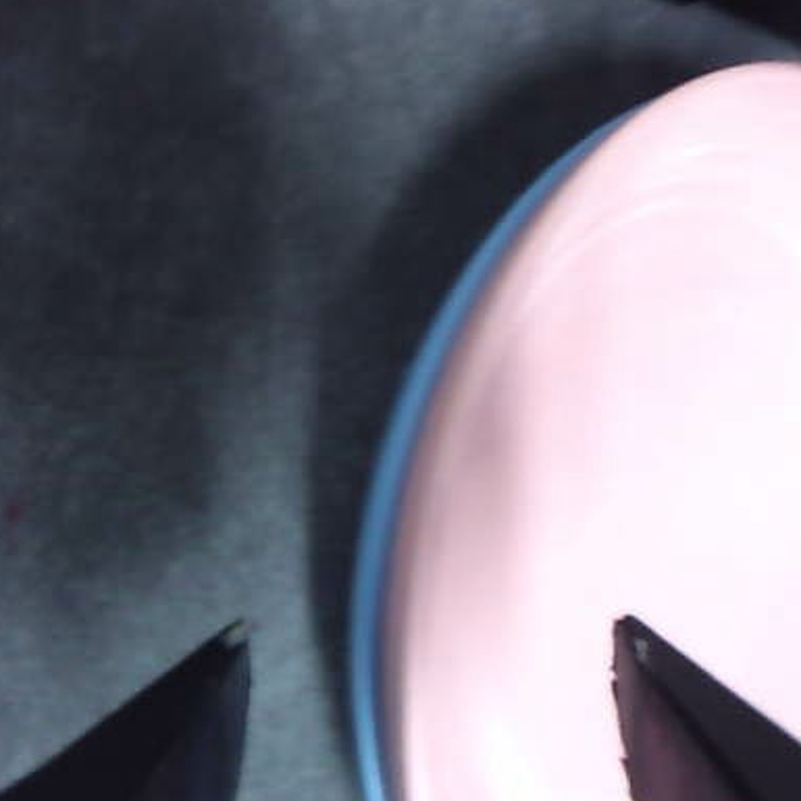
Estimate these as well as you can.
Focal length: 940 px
### If the gripper moves 200 mm in the direction it points, is it still short of the pink plate at (710, 485), or not?
No.

### Tell me the distance from the camera to the blue plate at (369, 548). Give it in millimeters.
In camera coordinates, the blue plate at (369, 548) has a depth of 137 mm.

### For alignment with the blue plate at (369, 548), what lateral step should the arm take? Give it in millimeters.
Relative to the jaws, the side-to-side position of the blue plate at (369, 548) is 10 mm left.

### Does the pink plate at (710, 485) lie left or right of the jaws?
With the gripper as reference, the pink plate at (710, 485) sits to the right.

